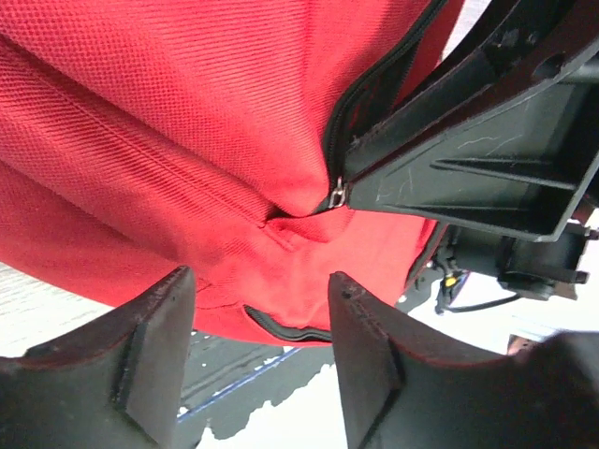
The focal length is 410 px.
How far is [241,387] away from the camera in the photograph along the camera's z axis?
31.4 cm

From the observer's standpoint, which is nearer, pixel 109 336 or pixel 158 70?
pixel 109 336

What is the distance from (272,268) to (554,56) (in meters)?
0.130

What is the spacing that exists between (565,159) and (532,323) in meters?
0.777

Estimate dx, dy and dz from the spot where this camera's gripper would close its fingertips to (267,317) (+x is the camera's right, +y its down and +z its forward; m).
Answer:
(-0.002, 0.028, 0.055)

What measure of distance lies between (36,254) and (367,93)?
14.5cm

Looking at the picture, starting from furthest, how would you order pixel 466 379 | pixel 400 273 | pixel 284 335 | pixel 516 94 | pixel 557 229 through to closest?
pixel 400 273 > pixel 284 335 > pixel 557 229 > pixel 516 94 > pixel 466 379

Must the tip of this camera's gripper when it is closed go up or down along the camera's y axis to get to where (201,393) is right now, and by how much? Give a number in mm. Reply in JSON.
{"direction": "down", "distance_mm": 103}

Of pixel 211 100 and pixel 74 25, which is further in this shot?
pixel 211 100

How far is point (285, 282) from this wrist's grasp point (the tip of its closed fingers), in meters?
0.051

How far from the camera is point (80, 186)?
0.112 metres

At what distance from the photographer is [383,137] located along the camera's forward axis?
6.88 inches

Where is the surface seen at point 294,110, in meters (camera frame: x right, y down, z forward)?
(-0.002, -0.039, 0.141)

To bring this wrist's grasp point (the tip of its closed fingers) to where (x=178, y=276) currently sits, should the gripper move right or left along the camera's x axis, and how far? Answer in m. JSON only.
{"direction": "left", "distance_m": 0.024}

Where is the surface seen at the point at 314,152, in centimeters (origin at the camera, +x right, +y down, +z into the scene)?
(0.6, -2.8, 15.9)

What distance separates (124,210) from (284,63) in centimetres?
7.1

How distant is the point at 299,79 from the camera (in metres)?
0.139

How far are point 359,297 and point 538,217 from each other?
9.9cm

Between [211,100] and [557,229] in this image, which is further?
[557,229]

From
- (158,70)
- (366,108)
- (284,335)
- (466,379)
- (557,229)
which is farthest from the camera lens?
(284,335)

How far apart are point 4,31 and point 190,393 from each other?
0.850 ft

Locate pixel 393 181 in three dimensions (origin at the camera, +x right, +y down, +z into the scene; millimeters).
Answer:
(36, -16, 160)

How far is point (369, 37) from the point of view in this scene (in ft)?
0.521

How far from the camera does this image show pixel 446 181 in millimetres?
161

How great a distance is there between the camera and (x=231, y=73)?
0.380 ft

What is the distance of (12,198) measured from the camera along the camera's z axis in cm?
11.4

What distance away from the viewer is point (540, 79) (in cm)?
13.1
